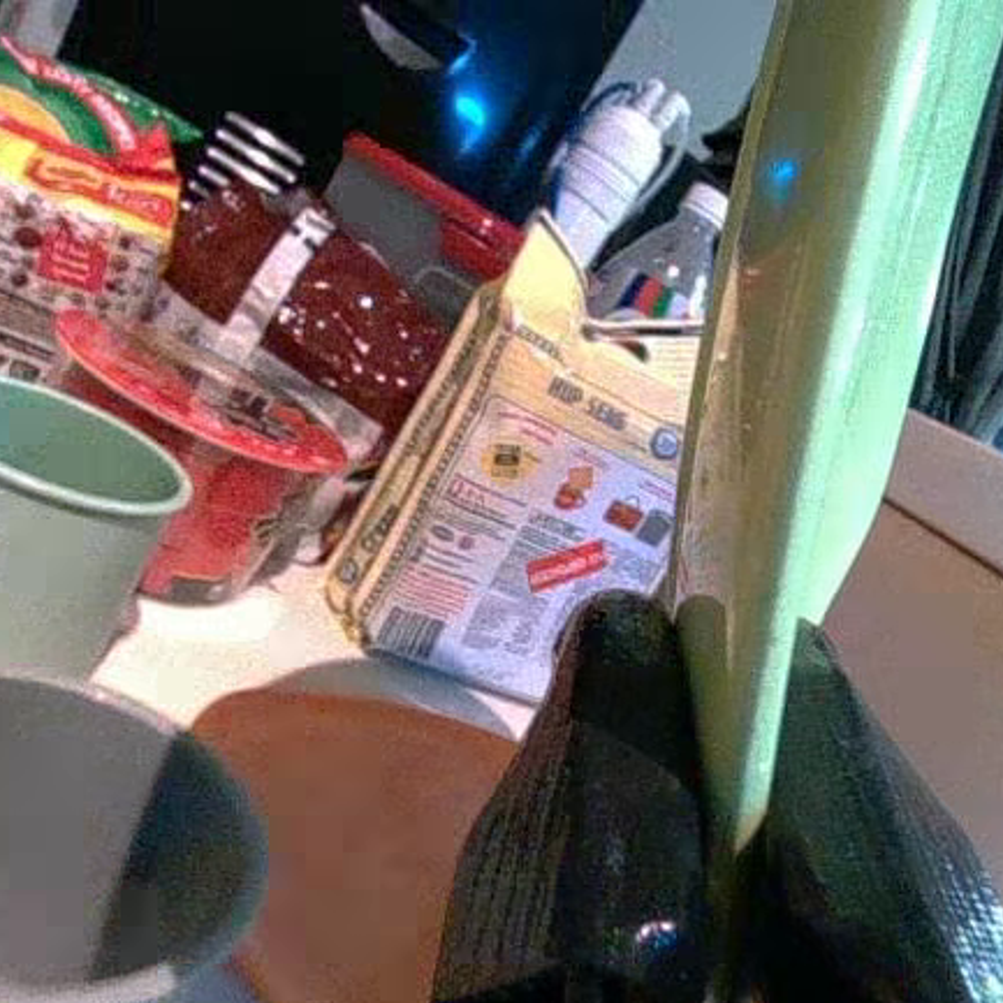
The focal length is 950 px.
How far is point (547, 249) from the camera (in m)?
0.451
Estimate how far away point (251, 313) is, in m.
0.462
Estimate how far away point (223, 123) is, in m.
0.564
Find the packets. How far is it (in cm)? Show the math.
Location: (522, 522)
Opposite edges: (439, 669), (617, 342)
Span in the image = √((617 − 439)² + (669 − 342)²) = 372 px
Actual span ≈ 18.5 cm
Depth = focal length × actual span / span in the image = 950 × 18.5 / 372 = 47.2 cm
